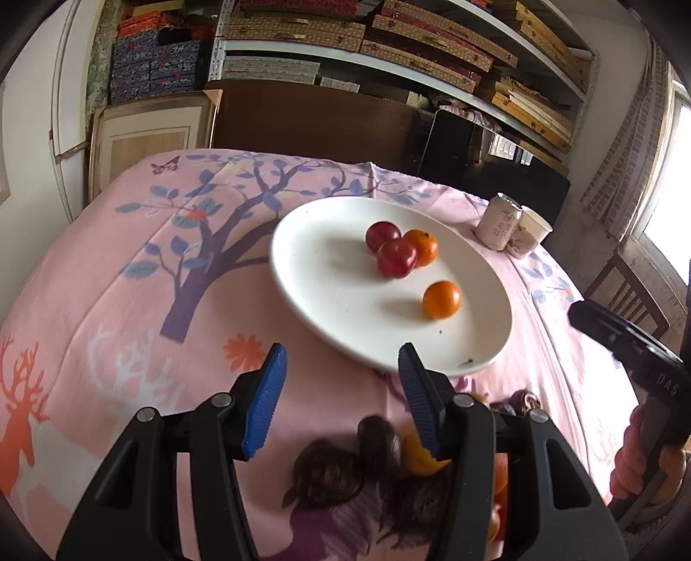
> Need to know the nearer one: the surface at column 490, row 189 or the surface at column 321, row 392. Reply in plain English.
Of the surface at column 321, row 392 and the surface at column 490, row 189, the one nearer the lens is the surface at column 321, row 392.
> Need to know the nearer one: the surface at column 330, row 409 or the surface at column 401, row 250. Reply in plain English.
Of the surface at column 401, row 250 and the surface at column 330, row 409, the one nearer the lens is the surface at column 330, row 409.
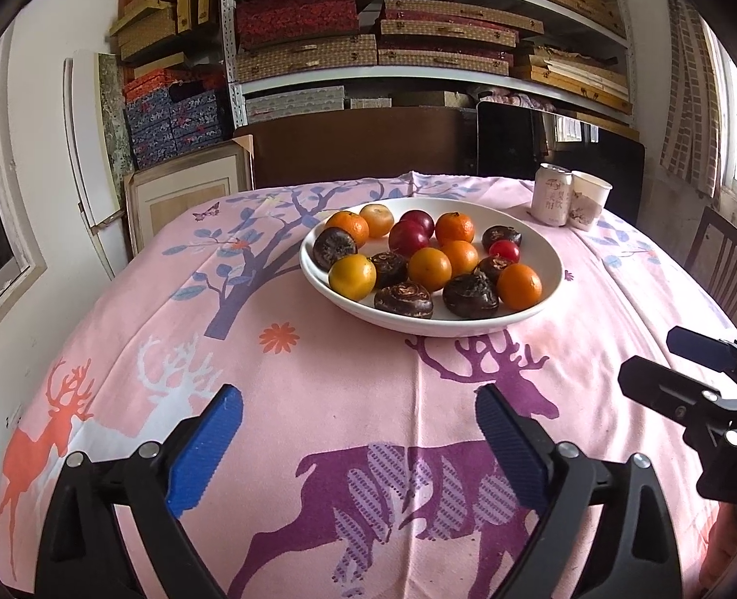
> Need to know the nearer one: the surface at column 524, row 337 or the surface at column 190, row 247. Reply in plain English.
Of the surface at column 190, row 247 and the surface at column 524, row 337, the one nearer the lens is the surface at column 524, row 337.
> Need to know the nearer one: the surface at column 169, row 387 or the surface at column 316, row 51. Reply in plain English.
Of the surface at column 316, row 51 and the surface at column 169, row 387, the one nearer the lens is the surface at column 169, row 387.
